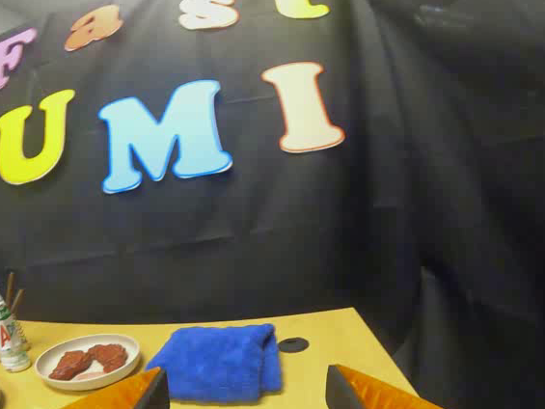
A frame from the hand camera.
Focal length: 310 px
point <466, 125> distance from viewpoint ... 0.503 metres.
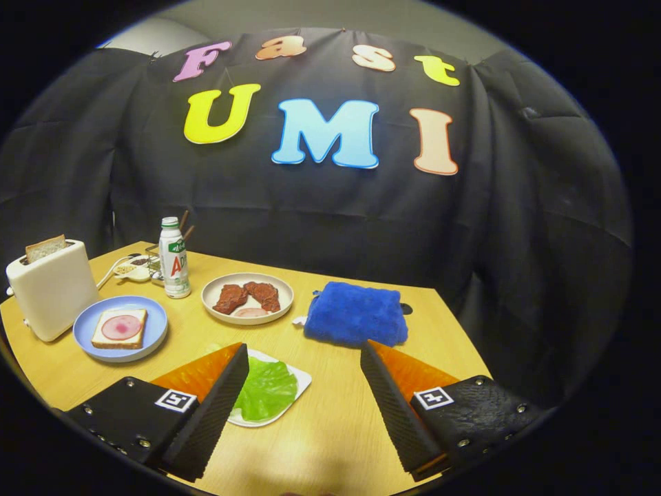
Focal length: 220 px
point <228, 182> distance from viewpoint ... 0.662 metres.
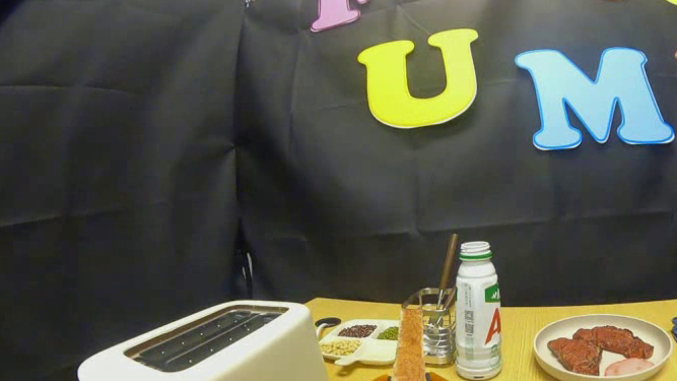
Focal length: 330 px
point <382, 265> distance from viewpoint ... 0.802 metres.
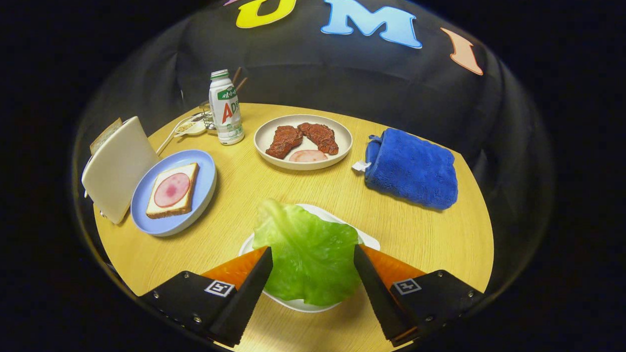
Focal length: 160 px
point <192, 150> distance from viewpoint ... 0.297 metres.
